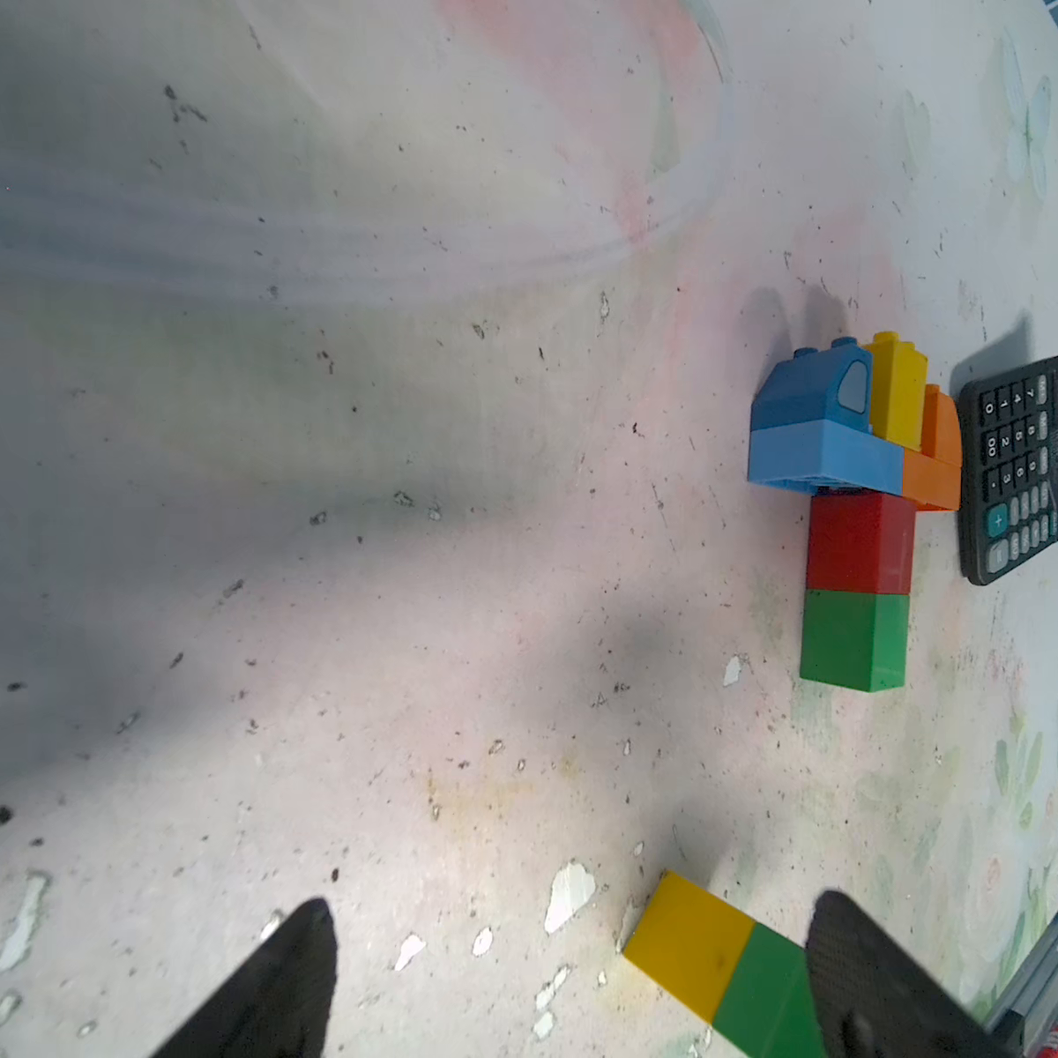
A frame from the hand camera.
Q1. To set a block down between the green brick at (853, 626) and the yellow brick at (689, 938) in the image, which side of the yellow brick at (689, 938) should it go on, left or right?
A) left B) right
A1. B) right

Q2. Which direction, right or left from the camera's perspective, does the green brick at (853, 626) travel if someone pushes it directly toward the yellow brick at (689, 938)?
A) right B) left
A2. B) left

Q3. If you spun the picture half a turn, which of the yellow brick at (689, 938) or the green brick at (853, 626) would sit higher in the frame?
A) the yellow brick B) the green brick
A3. A) the yellow brick

